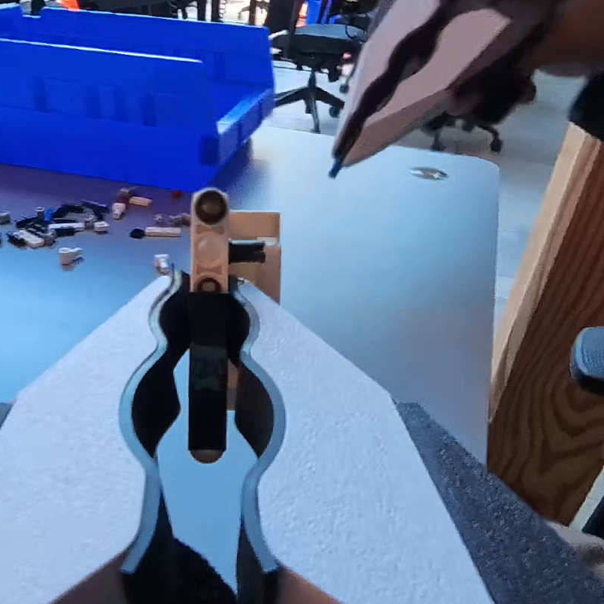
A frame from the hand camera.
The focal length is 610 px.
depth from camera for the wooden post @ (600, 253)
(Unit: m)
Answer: 0.812 m
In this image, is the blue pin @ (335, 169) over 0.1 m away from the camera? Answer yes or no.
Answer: yes
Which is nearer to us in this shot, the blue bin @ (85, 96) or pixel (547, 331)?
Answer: the blue bin @ (85, 96)
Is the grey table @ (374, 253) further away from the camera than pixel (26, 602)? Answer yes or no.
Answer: yes
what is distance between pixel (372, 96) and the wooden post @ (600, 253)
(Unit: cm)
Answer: 56.0 cm
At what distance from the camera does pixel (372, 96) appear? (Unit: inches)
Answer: 14.0 in
